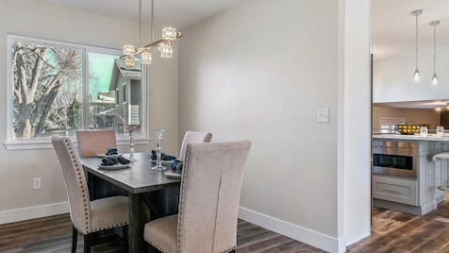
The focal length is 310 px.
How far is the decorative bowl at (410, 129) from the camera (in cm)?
442.2
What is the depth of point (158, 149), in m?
2.369
